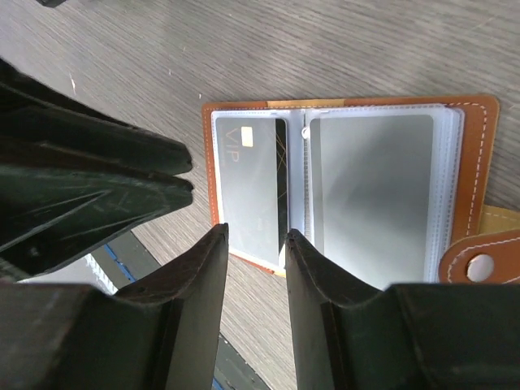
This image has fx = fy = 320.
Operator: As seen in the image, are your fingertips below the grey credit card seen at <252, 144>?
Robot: yes
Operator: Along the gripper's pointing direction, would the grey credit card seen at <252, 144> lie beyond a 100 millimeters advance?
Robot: no
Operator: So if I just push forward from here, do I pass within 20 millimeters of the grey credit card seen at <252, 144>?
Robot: yes
